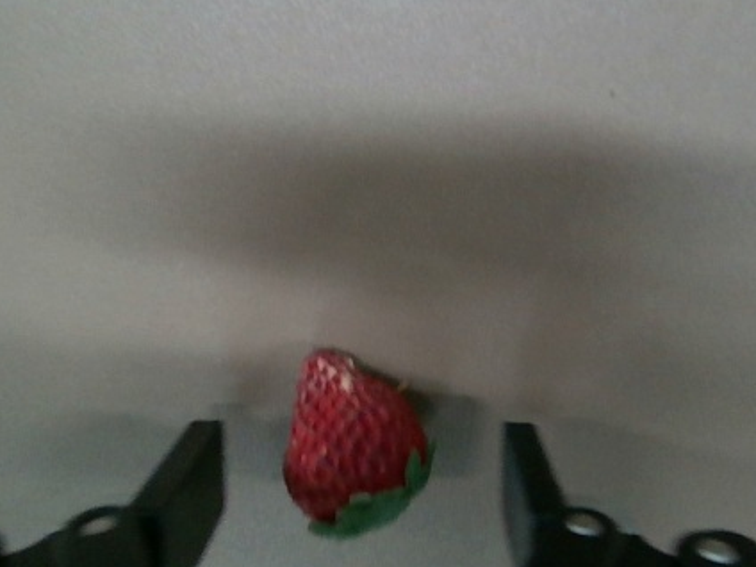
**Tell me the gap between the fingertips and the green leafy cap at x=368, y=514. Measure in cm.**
~2.7cm

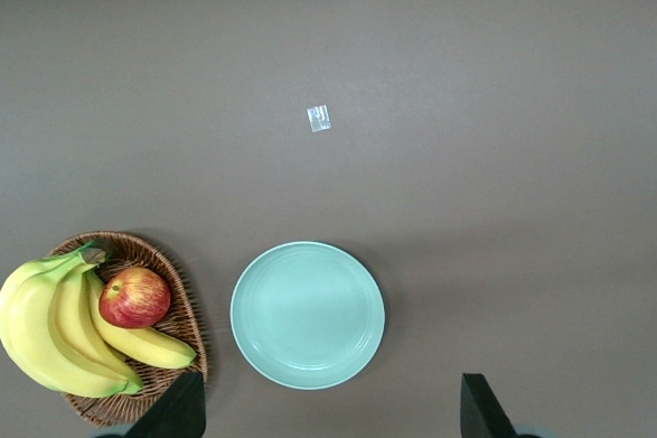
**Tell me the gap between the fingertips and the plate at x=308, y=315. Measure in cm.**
~42.3cm

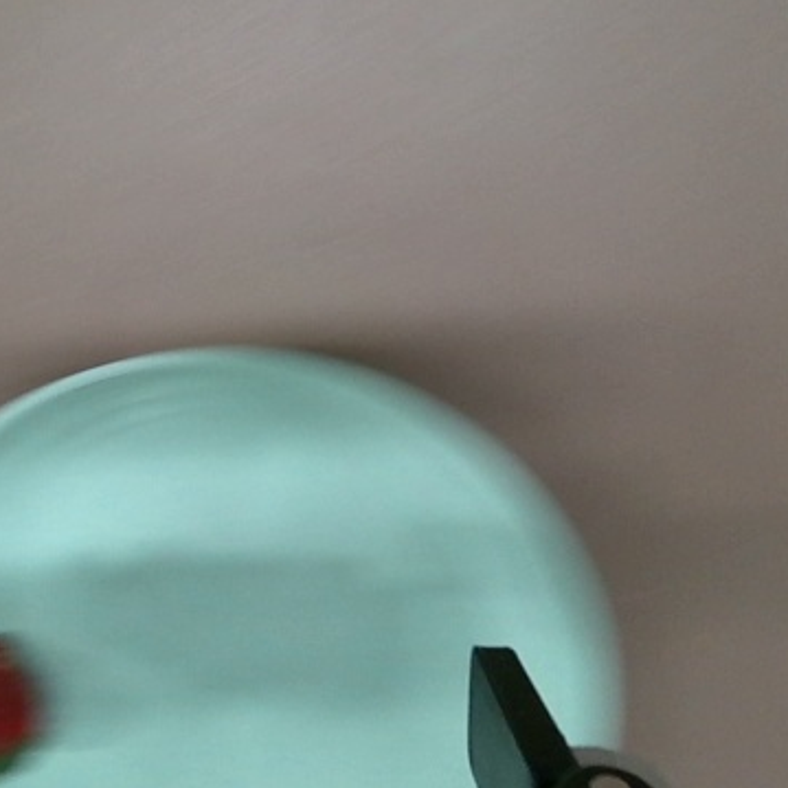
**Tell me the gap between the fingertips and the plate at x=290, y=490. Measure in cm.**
~7.5cm

